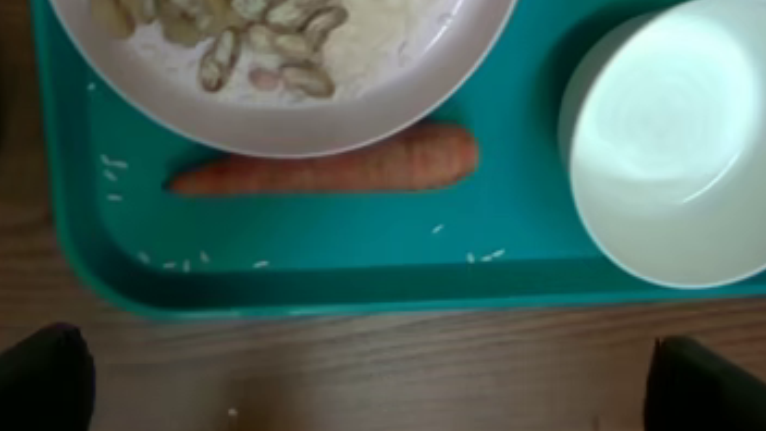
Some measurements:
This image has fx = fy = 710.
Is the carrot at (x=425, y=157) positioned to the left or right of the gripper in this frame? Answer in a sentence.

Horizontally, the carrot at (x=425, y=157) is offset from the gripper to the right.

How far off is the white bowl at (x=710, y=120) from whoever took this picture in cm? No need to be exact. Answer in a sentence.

The camera's distance to the white bowl at (x=710, y=120) comes out to 32 centimeters.

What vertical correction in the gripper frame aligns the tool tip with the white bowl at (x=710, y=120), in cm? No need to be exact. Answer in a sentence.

The up/down offset of the white bowl at (x=710, y=120) from the tool axis, in the end effector's frame, is 7 centimeters down.

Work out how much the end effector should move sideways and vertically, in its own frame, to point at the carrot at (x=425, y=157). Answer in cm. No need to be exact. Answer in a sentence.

The sideways and vertical offset from the gripper's axis to the carrot at (x=425, y=157) is 2 centimeters to the right and 7 centimeters down.

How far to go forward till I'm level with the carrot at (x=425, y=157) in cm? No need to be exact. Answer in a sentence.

The along-axis distance from the fingertips to the carrot at (x=425, y=157) works out to 18 centimeters.

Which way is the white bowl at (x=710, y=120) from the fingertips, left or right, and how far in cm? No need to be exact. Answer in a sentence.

Centering the tool tip on the white bowl at (x=710, y=120) calls for a sideways translation of 15 centimeters to the right.

